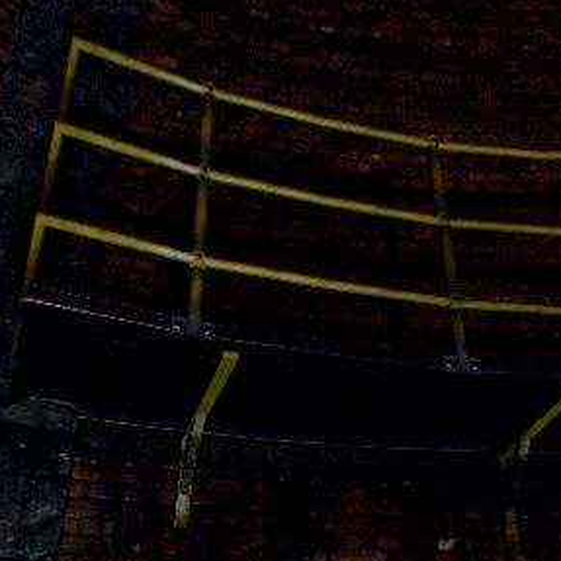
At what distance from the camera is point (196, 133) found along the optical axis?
429 cm

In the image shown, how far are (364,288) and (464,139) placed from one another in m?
2.39

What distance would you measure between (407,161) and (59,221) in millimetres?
2849

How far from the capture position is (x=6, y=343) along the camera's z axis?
3087 mm

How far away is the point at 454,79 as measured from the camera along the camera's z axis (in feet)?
15.9

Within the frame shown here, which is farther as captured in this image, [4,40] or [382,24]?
[382,24]

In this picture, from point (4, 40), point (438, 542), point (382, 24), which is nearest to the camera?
point (438, 542)

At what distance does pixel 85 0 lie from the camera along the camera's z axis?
4.07m

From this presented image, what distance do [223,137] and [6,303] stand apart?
6.07ft

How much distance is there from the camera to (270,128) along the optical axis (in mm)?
4476

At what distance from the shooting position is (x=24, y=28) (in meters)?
3.86

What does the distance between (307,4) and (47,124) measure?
82.8 inches

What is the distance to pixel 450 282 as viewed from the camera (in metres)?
2.89

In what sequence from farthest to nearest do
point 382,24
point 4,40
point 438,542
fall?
1. point 382,24
2. point 4,40
3. point 438,542

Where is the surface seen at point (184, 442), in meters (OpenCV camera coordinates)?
(-0.51, 0.88, 3.22)

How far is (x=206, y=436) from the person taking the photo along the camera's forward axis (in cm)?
330

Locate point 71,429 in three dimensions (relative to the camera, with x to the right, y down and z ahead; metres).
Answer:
(-1.03, 0.75, 2.99)

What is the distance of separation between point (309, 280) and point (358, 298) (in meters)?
1.49

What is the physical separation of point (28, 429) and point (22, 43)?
2.23 m

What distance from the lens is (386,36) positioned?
4.85m

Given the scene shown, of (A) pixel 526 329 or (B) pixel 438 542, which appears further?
(A) pixel 526 329

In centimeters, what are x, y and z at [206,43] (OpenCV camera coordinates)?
(-50, -152, 451)
